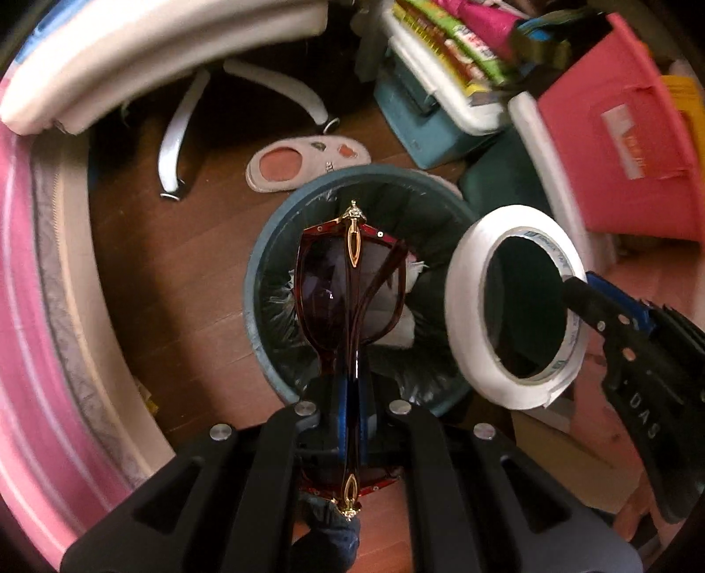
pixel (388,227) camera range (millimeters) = 345
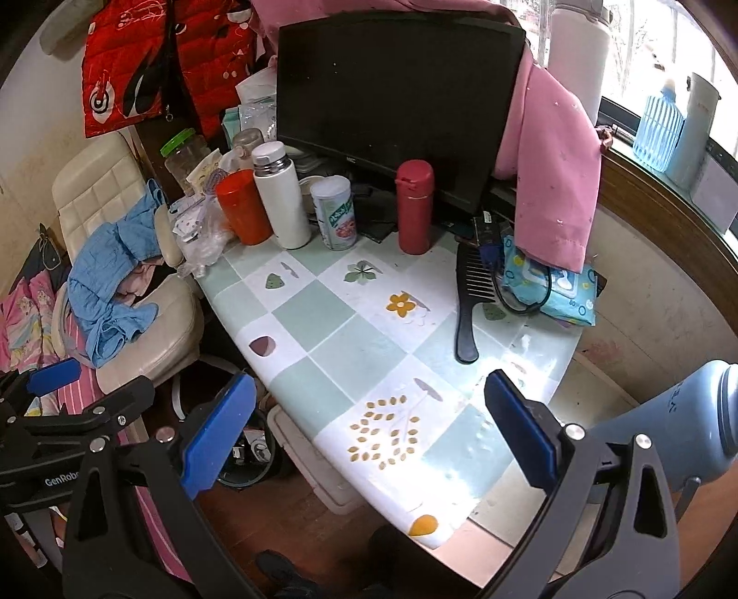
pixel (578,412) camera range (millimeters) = 409
